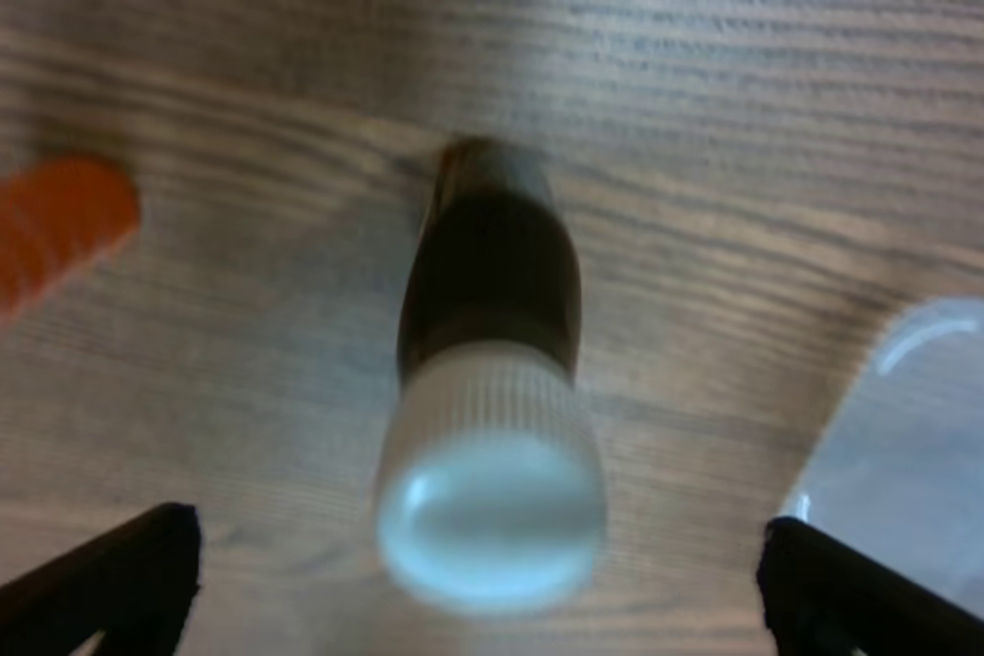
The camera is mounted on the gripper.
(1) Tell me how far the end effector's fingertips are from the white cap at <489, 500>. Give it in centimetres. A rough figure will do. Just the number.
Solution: 3
